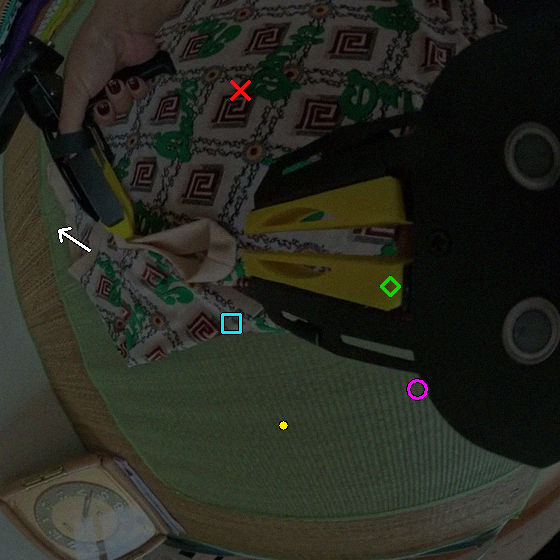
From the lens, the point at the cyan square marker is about 0.239 metres away.
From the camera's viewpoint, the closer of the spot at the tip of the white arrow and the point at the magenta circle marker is the point at the magenta circle marker.
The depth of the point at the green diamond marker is 0.066 metres.
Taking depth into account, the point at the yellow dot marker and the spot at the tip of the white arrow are 0.443 metres apart.
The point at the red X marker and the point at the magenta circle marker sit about 0.342 metres from each other.
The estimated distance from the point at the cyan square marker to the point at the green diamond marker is 0.194 metres.
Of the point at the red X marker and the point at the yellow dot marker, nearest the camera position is the point at the red X marker.
